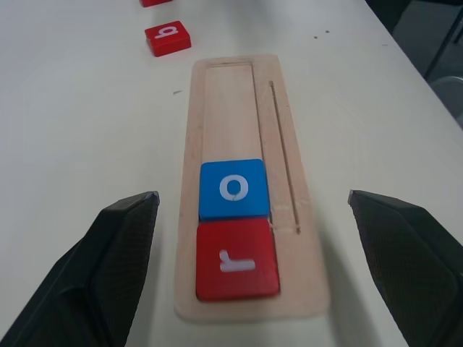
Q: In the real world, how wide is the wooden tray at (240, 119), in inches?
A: I'd put it at 2.4 in.
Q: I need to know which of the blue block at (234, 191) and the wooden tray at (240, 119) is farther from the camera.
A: The wooden tray is the more distant one.
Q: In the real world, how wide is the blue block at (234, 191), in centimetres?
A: That'd be about 3.1 cm.
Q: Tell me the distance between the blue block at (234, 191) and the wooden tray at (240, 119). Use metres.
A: I'd say 0.055 m.
